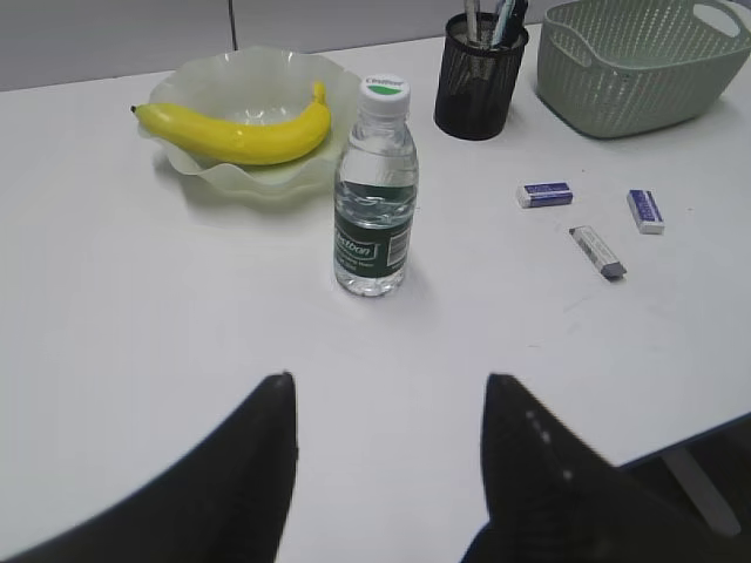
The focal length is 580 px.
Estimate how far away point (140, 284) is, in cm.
44.9
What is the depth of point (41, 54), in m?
0.610
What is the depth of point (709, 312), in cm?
46.5
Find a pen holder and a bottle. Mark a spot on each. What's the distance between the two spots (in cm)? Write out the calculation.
Pen holder: pixel (478, 76), depth ≈ 56.0 cm
Bottle: pixel (377, 173), depth ≈ 36.7 cm
Offset across the image ≈ 15.6 cm
Depth offset = 56.0 - 36.7 = 19.3 cm
Distance = sqrt(offset across the image^2 + depth offset^2) = sqrt(15.6^2 + 19.3^2) = 24.8 cm
